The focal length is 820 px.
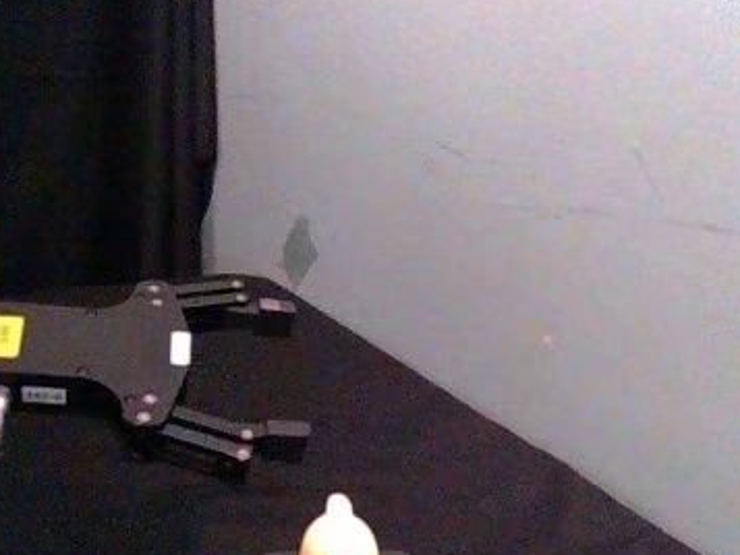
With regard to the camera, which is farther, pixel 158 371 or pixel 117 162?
pixel 117 162

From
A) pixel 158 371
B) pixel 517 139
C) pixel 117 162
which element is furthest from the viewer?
pixel 117 162

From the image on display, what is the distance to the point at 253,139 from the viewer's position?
88.4 cm

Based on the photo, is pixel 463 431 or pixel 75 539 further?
pixel 463 431

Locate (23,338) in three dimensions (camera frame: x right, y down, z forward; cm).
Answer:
(-14.6, 2.6, 33.2)

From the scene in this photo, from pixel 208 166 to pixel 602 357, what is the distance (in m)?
0.593

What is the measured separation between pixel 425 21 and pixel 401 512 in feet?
1.197

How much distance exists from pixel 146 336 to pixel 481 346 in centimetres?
32.5

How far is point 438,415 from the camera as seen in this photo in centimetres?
60.4

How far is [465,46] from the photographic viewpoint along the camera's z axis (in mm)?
598

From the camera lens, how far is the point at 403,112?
0.666 m

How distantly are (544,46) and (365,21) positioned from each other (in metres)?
0.203

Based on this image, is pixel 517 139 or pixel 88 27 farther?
pixel 88 27

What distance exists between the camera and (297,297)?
840 millimetres

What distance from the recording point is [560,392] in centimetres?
55.6

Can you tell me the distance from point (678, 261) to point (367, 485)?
8.79 inches

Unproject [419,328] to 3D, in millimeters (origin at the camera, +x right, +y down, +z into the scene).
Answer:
(40, 42, 678)

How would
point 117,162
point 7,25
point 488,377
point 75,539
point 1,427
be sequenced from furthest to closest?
1. point 117,162
2. point 7,25
3. point 488,377
4. point 75,539
5. point 1,427

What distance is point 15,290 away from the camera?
3.103ft

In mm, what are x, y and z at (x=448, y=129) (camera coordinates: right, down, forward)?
(57, -110, 623)

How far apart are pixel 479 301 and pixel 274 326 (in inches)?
10.12

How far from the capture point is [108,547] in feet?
1.370

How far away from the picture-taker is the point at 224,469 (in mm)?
323
